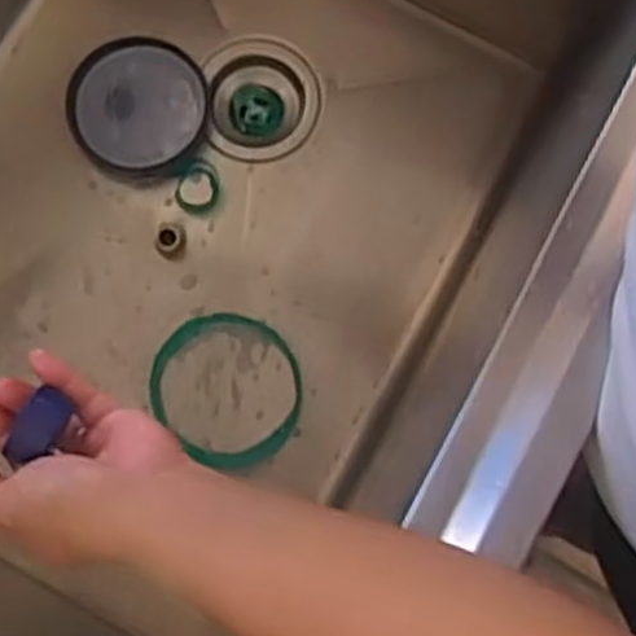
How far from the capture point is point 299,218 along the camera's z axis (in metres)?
0.928

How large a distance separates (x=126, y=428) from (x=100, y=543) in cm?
6.7

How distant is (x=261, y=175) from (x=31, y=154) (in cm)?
21.2

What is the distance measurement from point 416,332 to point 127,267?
0.259m

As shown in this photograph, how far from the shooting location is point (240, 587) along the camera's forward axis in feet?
1.381

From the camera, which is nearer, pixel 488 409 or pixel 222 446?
pixel 488 409

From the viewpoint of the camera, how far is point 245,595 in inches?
16.54

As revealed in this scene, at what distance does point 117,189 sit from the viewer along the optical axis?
88.2cm

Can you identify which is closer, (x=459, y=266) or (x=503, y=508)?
(x=503, y=508)

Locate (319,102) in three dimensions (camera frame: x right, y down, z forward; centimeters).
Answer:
(0.0, -19.7, 90.5)

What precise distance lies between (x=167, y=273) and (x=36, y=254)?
0.127 meters

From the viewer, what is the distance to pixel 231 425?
856 millimetres

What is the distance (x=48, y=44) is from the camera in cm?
89.2

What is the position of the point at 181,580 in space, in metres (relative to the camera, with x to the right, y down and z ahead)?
(-0.058, 0.111, 0.429)

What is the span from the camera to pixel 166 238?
2.804ft

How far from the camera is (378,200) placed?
1.030 meters

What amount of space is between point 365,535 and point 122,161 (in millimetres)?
528

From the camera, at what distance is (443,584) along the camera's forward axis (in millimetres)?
412

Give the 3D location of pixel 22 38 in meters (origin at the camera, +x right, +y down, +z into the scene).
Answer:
(-0.269, -0.254, 0.886)

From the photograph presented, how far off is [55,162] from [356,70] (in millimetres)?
288
